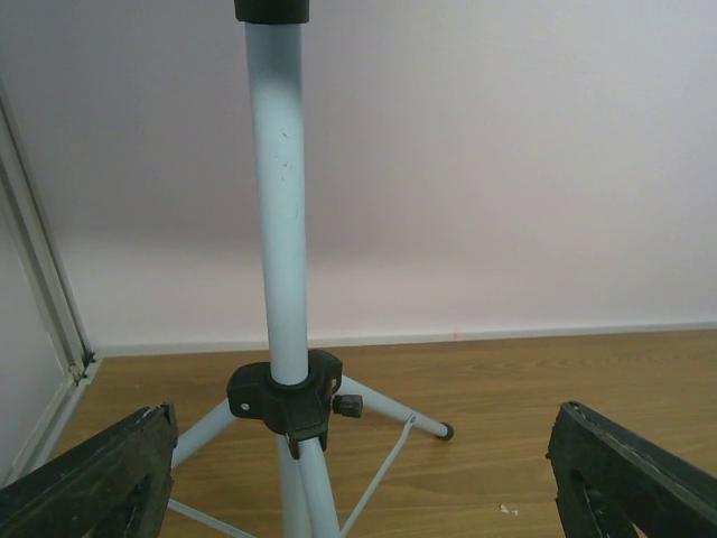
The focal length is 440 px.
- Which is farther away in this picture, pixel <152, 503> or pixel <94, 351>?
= pixel <94, 351>
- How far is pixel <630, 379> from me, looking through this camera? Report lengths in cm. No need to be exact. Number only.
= 60
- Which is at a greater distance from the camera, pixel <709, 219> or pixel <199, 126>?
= pixel <709, 219>
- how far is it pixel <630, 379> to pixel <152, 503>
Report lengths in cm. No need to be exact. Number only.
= 67
